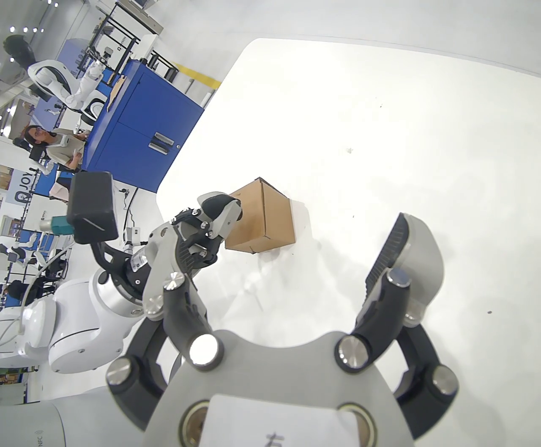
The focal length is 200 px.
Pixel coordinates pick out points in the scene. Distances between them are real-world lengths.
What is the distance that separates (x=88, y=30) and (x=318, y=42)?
6163 millimetres

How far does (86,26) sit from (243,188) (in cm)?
635.0

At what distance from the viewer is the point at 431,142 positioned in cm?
25.4

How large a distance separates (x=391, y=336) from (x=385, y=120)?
0.316m

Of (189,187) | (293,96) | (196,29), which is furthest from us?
(196,29)

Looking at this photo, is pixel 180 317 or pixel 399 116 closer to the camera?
pixel 180 317

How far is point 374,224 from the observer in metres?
0.267

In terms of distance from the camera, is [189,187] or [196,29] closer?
[189,187]

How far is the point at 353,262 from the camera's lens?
26.9 cm

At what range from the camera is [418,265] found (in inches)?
2.94

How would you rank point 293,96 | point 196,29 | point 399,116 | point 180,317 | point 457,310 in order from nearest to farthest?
point 180,317, point 457,310, point 399,116, point 293,96, point 196,29

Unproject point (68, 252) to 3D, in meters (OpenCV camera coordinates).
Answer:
(-4.080, 0.766, 3.516)

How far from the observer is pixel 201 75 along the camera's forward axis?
7.979 feet

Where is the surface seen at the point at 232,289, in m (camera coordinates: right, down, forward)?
(-0.086, 0.144, 0.371)

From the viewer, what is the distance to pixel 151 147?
1.073 meters

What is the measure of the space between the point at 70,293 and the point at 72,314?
0.084 ft

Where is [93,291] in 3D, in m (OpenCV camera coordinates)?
(-0.203, 0.085, 0.201)

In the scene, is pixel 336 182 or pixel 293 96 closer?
pixel 336 182

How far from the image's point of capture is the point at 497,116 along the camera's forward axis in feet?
0.719

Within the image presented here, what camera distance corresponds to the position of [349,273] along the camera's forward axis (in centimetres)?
26.8

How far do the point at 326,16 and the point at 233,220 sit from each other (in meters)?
2.084

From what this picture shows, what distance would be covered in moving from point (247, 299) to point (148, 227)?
213.6cm

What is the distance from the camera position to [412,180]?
10.07 inches
